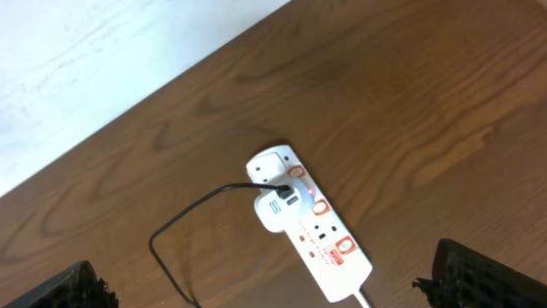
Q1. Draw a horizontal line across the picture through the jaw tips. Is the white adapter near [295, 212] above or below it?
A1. above

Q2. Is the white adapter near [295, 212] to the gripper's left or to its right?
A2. right

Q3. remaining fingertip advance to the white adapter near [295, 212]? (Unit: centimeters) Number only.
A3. 26

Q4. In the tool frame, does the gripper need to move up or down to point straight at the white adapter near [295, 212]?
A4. down

